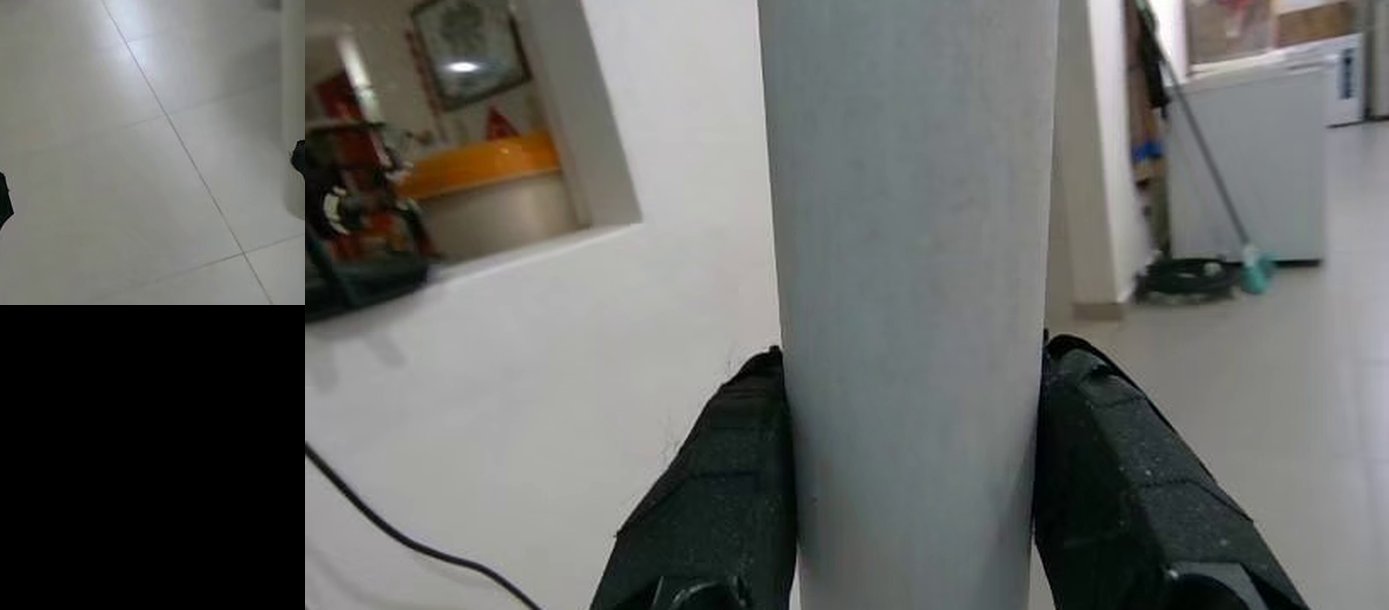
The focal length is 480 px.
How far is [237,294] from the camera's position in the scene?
0.988 meters

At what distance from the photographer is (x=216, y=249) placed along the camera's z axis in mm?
1071

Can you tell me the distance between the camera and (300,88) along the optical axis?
92.5 cm

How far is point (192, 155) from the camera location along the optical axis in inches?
51.08

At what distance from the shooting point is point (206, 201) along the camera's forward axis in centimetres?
117.6

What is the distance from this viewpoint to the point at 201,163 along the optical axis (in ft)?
4.175

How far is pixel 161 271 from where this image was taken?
3.456 feet
